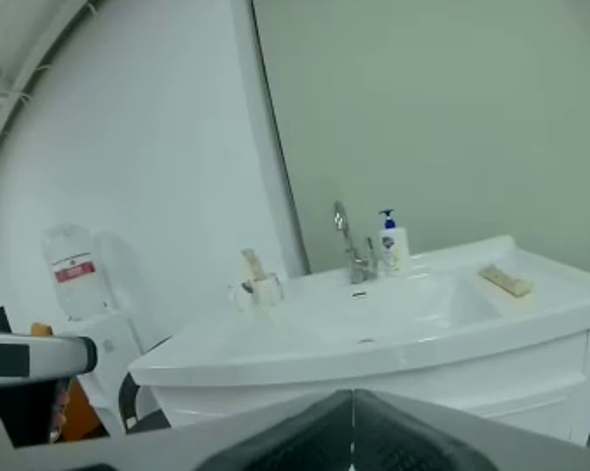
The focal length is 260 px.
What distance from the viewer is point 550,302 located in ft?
1.01

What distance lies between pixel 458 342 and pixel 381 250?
1.515 ft

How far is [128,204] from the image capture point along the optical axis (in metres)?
1.19

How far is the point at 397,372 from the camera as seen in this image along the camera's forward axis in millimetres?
348

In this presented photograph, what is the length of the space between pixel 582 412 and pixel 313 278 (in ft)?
2.66

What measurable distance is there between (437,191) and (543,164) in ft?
1.41

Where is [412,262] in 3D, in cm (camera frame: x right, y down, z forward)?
(36.4, 8.3, 76.0)

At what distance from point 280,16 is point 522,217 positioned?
4.226 ft

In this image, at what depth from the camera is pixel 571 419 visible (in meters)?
0.23

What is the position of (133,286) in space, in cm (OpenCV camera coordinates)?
(-80.8, 23.7, 125.7)

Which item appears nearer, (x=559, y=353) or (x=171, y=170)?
(x=559, y=353)

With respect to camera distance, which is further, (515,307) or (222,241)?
(222,241)

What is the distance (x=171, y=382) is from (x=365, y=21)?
1300mm

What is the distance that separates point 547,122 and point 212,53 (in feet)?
4.23

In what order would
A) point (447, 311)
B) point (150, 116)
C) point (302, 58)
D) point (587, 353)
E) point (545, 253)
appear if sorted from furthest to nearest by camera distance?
point (150, 116) > point (302, 58) > point (545, 253) > point (447, 311) > point (587, 353)

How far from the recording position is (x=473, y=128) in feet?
2.52

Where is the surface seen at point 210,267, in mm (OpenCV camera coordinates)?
(-332, 122, 1039)

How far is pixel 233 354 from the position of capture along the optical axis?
50.8 centimetres

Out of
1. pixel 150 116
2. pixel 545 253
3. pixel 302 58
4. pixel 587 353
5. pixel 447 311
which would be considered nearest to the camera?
pixel 587 353

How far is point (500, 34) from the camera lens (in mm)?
678

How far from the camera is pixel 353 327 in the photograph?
0.72 meters

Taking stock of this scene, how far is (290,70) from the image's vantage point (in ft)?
3.29

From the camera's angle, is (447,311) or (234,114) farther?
(234,114)
